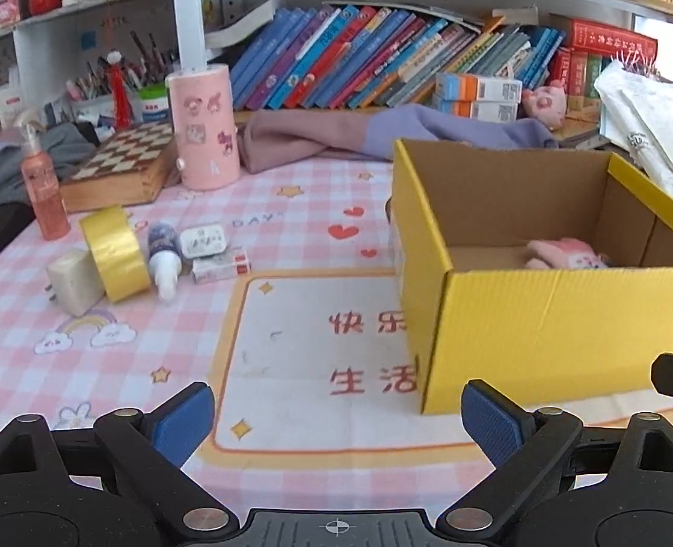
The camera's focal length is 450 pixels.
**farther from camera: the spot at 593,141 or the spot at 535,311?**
The spot at 593,141.

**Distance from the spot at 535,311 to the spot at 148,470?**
21.9cm.

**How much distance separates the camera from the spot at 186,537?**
5.4cm.

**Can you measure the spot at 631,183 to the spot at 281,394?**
37.3cm.

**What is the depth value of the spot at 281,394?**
30.7cm.

